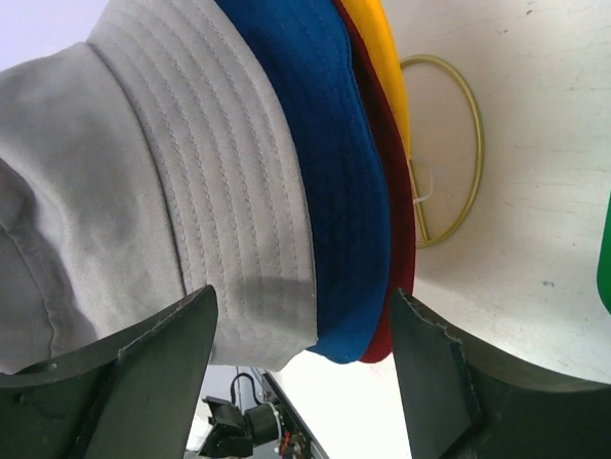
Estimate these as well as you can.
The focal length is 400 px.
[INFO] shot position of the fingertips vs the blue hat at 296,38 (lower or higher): lower
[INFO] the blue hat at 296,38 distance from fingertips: 102 mm
